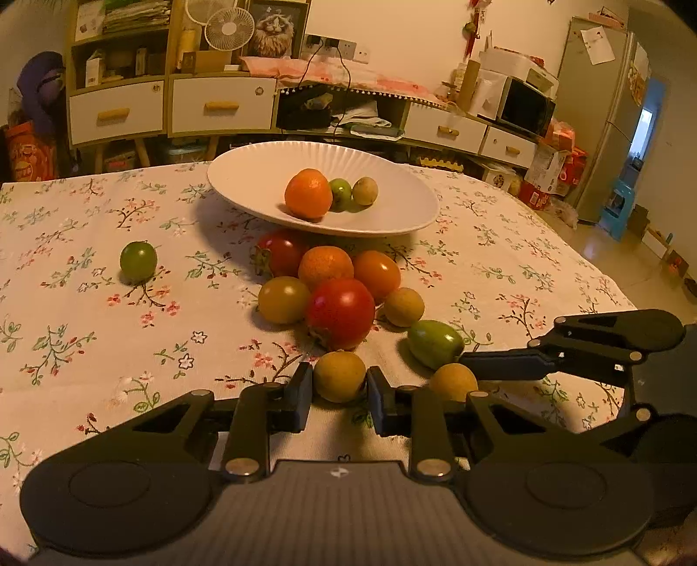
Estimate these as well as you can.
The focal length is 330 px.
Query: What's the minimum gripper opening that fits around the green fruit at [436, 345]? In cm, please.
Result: 3.2 cm.
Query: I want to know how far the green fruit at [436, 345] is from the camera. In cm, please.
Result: 17.3 cm.
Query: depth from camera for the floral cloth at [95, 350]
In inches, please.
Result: 5.7 in.
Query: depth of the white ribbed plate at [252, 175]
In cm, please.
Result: 29.1 cm.
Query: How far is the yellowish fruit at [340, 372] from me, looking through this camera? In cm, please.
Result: 14.9 cm.
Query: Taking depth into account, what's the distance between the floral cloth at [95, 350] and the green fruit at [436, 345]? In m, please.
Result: 0.195 m.
